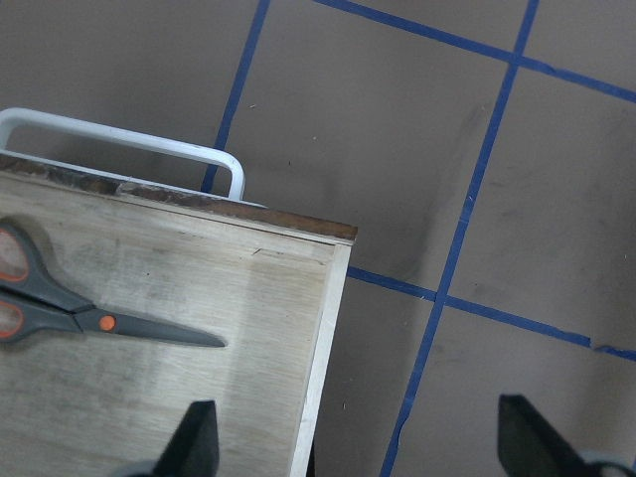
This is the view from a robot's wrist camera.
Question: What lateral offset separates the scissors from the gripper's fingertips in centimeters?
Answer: 20.6 cm left

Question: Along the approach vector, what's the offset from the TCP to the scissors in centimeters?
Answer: 15.0 cm

